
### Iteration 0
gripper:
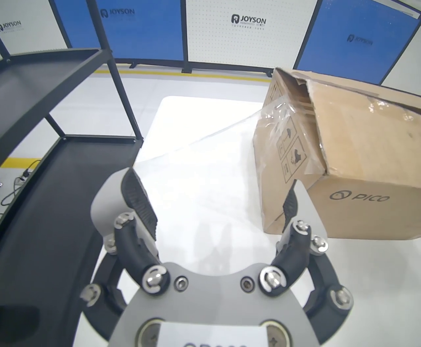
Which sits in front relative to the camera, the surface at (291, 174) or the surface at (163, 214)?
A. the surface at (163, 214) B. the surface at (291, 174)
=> B
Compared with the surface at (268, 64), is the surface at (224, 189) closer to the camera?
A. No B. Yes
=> B
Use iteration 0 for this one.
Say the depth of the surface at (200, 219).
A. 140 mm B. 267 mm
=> B

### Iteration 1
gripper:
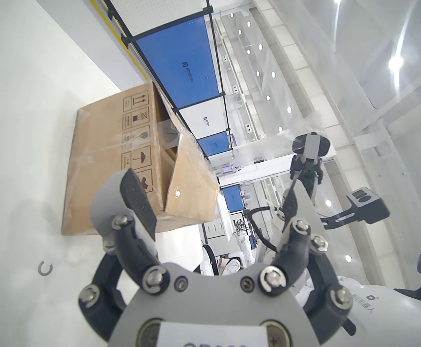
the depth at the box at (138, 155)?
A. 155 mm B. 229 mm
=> B
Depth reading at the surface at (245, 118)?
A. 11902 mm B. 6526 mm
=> B
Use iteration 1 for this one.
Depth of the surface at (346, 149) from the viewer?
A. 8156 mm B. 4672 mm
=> B
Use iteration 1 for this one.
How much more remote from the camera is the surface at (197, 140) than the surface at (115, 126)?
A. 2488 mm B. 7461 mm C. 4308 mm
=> C
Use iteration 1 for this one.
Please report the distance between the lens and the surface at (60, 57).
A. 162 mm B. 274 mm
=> B
